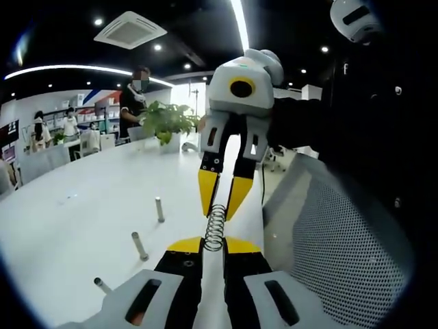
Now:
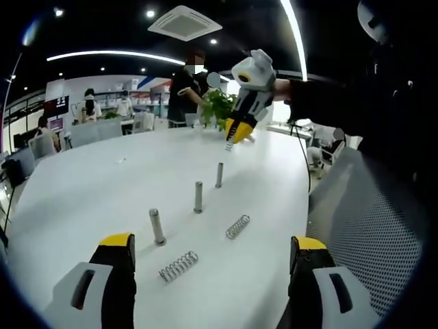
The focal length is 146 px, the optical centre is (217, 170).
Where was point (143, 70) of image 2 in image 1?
[88, 83]
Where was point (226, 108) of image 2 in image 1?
[166, 119]
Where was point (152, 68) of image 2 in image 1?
[97, 80]
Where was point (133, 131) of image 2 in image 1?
[81, 152]
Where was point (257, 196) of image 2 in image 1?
[206, 222]
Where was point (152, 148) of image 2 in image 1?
[95, 176]
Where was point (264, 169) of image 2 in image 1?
hidden
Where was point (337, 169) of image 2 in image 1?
[292, 177]
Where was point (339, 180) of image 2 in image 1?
[295, 190]
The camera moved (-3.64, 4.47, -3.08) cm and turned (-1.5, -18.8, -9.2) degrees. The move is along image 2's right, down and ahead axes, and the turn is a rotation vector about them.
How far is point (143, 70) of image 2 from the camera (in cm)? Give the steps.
Match in image 1: (88, 83)
Lens distortion: too large to triangulate
Depth by eye ~ 342.8 cm
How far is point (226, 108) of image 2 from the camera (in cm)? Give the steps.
Match in image 1: (166, 119)
Lens distortion: small
Corrected for the turn = (166, 119) rotated by (1.5, 18.8, 9.2) degrees = (224, 114)
Parallax in y = 114 - 108 = 6 px, too small to triangulate
Depth by eye ~ 80.1 cm
